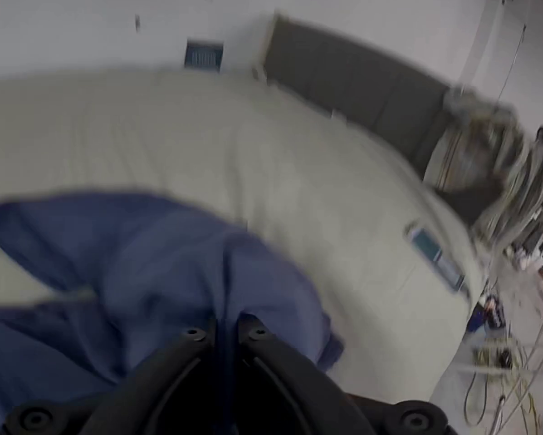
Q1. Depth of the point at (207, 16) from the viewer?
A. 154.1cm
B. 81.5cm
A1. B

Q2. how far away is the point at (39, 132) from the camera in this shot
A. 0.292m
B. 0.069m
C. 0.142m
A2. A

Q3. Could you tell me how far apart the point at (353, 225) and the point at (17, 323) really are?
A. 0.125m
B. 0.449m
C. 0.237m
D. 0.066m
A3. B

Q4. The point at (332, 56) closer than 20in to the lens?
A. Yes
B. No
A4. B

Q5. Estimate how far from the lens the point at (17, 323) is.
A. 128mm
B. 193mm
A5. A

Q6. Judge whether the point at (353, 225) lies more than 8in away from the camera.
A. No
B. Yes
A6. B

